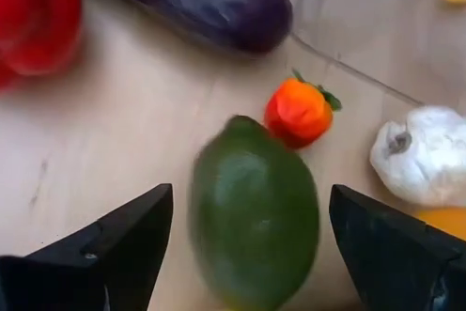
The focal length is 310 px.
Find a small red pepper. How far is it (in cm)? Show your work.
Location: (302, 104)
Edges: (274, 93), (325, 132)
Span in the image = sqrt((325 - 274)**2 + (132 - 93)**2) = 64 px
Actual span ~ 2.8 cm
Depth = focal length * actual span / span in the image = 310 * 2.8 / 64 = 13.6 cm
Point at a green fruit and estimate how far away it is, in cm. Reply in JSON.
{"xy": [254, 217], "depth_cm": 10.2}
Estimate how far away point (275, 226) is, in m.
0.102
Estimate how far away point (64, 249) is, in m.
0.060
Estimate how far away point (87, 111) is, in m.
0.147
